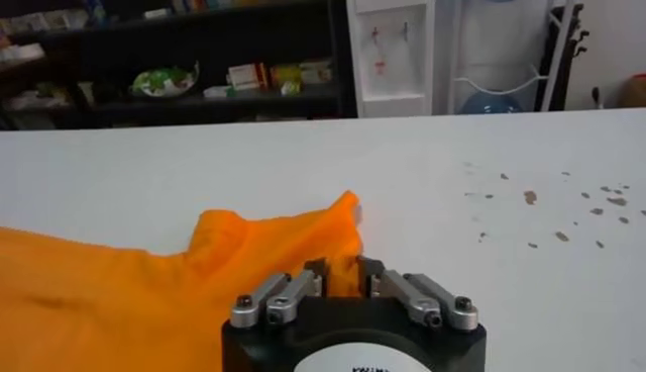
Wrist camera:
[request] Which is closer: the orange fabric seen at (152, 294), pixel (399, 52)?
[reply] the orange fabric seen at (152, 294)
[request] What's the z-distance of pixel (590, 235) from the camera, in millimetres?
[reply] 214mm
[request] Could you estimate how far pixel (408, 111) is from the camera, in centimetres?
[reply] 134.1cm
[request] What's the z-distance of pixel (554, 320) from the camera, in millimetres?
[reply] 174mm
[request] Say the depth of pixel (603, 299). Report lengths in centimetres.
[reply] 17.9cm
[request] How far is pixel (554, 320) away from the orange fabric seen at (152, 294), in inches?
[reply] 9.7in
